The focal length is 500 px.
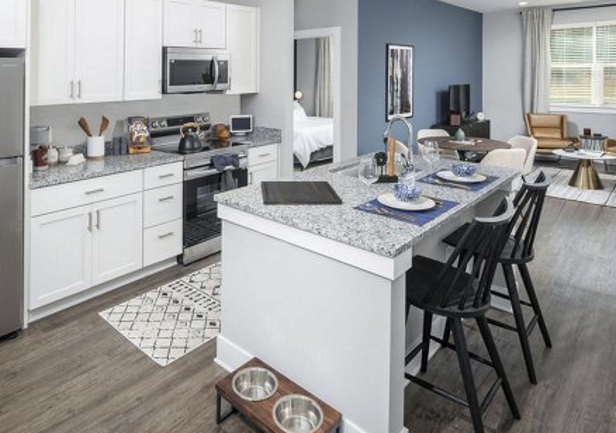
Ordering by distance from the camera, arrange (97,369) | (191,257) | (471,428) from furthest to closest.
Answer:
(191,257), (97,369), (471,428)

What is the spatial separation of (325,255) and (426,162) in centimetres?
163

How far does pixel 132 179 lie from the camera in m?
3.51

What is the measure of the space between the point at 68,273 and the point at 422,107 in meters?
5.59

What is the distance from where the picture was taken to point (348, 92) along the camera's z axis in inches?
224

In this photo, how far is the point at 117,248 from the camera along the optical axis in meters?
3.50

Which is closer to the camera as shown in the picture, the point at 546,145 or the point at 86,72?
the point at 86,72

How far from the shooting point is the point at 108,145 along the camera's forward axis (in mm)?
3922

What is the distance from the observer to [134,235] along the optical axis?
11.8ft

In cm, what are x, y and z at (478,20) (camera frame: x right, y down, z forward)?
(314, -361, 891)

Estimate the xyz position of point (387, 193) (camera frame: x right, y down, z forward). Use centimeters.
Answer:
(41, -12, 254)

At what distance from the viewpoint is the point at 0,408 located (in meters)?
2.32

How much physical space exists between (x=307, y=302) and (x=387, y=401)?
1.64 feet

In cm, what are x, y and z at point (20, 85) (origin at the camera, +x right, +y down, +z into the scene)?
(-158, -72, 269)

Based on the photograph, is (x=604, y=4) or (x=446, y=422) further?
(x=604, y=4)

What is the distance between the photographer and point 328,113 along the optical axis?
9.72m

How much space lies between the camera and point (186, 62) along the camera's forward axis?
4.04 metres

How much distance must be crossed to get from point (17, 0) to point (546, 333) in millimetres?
3500

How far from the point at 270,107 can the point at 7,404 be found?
3.35m

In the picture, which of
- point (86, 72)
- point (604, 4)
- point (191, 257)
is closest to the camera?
point (86, 72)

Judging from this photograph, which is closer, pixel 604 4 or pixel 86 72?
pixel 86 72

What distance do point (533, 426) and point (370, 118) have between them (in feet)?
14.1

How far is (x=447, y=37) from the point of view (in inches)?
305
